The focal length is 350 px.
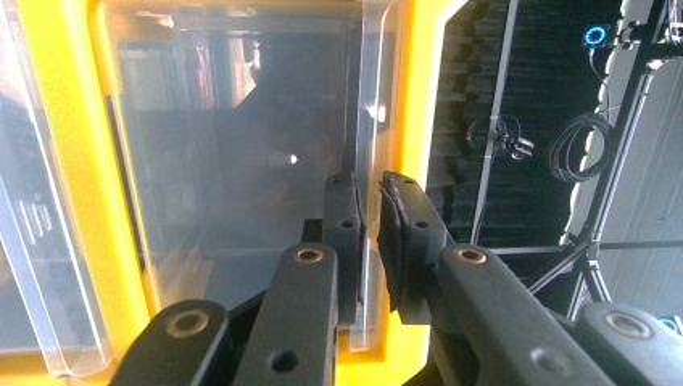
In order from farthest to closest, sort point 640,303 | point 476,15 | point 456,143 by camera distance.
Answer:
1. point 640,303
2. point 456,143
3. point 476,15

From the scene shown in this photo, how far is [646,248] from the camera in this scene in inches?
98.59

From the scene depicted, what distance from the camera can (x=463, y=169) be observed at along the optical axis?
214.0cm

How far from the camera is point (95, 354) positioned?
0.119 meters

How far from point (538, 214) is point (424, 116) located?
8.469 feet

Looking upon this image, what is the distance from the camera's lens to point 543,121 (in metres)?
2.023

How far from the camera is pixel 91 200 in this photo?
0.102 metres

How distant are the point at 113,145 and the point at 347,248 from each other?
79 millimetres

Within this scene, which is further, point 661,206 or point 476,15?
point 661,206

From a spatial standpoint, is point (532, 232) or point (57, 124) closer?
point (57, 124)

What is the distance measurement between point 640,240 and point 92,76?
10.795 feet

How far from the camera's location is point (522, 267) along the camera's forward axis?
222.7cm

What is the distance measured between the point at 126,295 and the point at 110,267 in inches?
0.47

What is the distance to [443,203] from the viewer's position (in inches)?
87.35

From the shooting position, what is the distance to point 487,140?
2030mm

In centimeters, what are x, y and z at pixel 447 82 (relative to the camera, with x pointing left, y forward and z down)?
(-60.2, 196.1, -62.7)

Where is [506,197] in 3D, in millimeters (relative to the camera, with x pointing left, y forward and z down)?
(-1072, 2240, 19)
